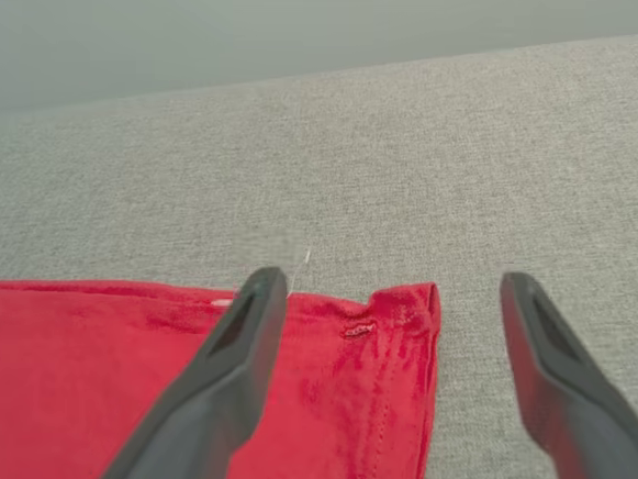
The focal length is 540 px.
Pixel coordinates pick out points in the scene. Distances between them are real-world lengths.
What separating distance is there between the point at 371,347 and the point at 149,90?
552 mm

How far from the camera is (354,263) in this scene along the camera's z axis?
23.1cm

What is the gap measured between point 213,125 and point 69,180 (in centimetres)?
8.8

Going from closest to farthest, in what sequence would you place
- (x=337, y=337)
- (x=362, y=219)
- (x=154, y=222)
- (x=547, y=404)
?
(x=547, y=404)
(x=337, y=337)
(x=362, y=219)
(x=154, y=222)

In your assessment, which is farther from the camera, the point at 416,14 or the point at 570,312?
the point at 416,14

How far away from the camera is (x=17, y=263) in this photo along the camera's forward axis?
0.272m

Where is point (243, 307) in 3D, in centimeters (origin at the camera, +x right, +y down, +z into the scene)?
(-1.3, 1.2, 9.5)

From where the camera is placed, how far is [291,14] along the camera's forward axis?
0.567m

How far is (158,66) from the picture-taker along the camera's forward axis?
0.628 meters

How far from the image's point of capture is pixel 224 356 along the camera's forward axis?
0.278 ft

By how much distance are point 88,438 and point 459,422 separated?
0.419 feet

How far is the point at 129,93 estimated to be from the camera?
658 millimetres

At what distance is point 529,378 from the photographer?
8.3 centimetres

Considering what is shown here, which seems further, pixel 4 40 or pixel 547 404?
pixel 4 40

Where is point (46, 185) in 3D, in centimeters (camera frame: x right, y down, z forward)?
(-15.3, -3.1, 32.0)

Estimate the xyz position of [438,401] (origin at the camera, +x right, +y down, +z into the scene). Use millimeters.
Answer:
(41, 55, 181)

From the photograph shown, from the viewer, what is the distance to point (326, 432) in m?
0.178

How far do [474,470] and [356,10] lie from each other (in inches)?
19.61

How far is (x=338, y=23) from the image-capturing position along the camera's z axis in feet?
1.862

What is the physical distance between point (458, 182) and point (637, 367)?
0.116 metres

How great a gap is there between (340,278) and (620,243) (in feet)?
0.385

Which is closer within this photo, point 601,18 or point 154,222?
point 154,222

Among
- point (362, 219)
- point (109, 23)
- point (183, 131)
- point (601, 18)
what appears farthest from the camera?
point (109, 23)
